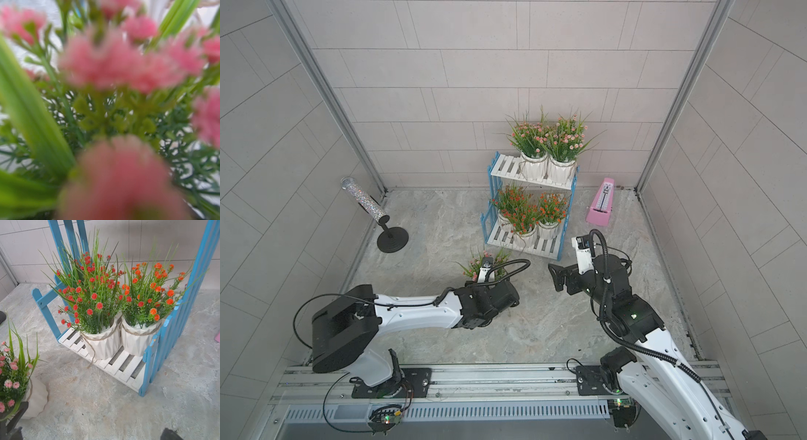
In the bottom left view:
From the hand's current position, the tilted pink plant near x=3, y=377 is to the left.
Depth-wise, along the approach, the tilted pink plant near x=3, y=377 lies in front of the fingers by 6.4 in.
